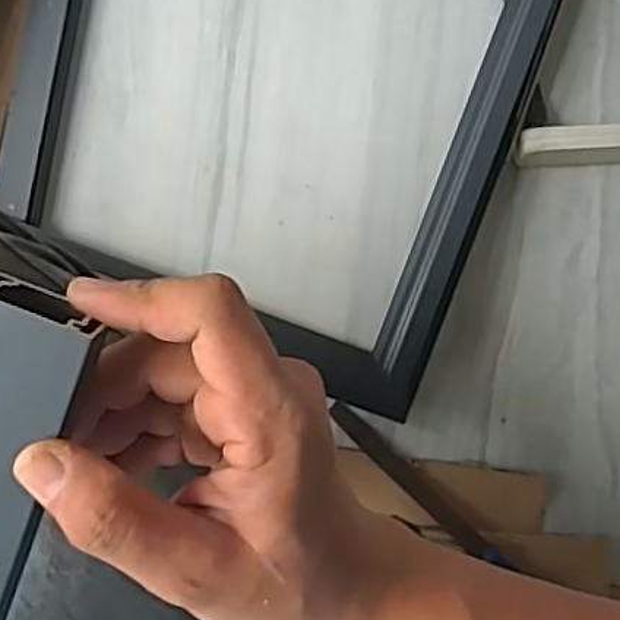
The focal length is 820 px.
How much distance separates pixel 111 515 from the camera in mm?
228

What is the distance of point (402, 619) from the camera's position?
27.5cm

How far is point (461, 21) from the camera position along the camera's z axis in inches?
29.37

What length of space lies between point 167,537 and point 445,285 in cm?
50.6

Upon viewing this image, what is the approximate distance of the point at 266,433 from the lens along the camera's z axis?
23.8 cm

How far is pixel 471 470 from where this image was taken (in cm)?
76.8

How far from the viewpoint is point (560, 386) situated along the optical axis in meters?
0.773

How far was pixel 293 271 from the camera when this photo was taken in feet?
2.489

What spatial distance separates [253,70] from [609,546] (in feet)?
1.845

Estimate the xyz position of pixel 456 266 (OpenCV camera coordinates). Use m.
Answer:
(0.132, -0.039, 0.722)

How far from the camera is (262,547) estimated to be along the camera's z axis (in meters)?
0.245

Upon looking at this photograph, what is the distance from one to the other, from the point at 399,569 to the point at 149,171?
54.6cm

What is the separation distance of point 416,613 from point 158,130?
565 mm

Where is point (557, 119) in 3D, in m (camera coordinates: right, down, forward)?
(0.235, -0.180, 0.755)

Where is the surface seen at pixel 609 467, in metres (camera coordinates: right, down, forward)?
(0.290, 0.151, 0.778)

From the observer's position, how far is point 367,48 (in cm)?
75.3
